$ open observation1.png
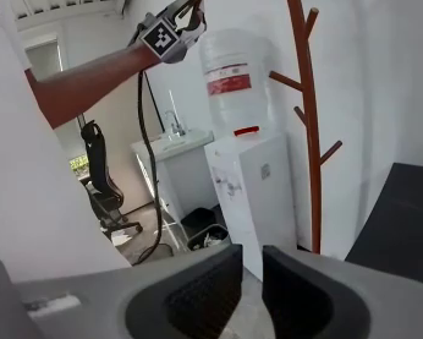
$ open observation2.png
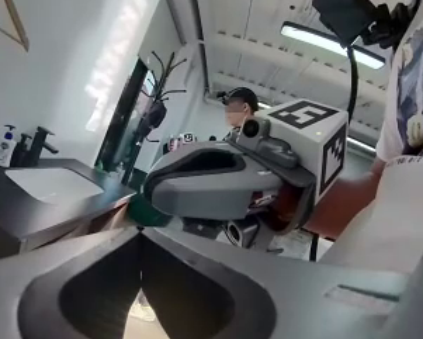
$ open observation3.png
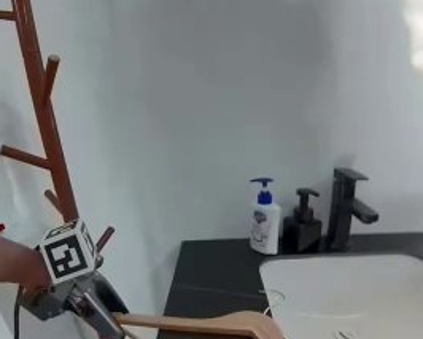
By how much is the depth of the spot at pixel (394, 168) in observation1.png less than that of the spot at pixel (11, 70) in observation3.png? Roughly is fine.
171 millimetres

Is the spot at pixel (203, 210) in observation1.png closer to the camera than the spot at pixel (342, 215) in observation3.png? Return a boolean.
False

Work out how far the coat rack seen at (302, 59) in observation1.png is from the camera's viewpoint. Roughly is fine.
Around 347 millimetres

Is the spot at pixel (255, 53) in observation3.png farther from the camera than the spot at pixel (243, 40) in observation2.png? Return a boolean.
False

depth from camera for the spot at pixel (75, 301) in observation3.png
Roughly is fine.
Around 270 millimetres

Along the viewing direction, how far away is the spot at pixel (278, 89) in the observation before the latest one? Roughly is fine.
Around 4440 millimetres

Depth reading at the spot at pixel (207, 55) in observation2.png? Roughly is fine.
Around 3464 millimetres

